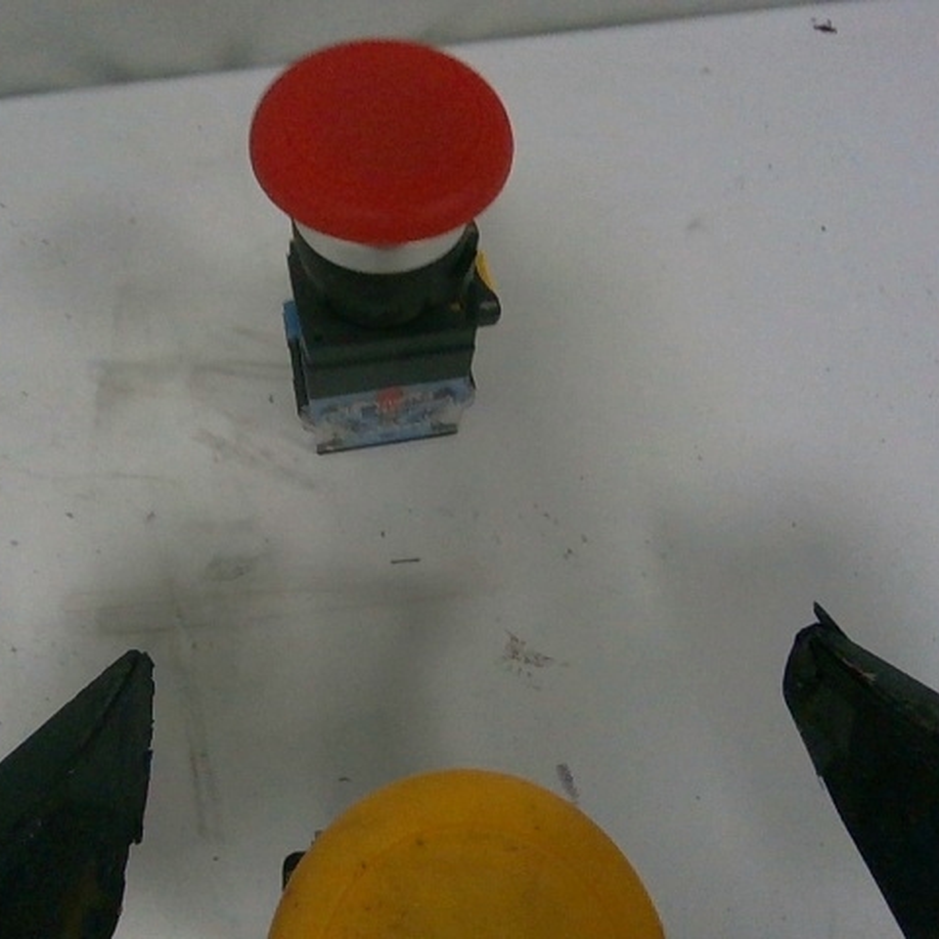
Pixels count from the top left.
### Along the camera's depth axis, is the red-capped button seen at <382, 137> farther or closer than the yellow button seen at <466, 865>?
Farther.

### To bring the red-capped button seen at <382, 137> over to the yellow button seen at <466, 865>, does the robot need to move it down or up in the image?
Down.

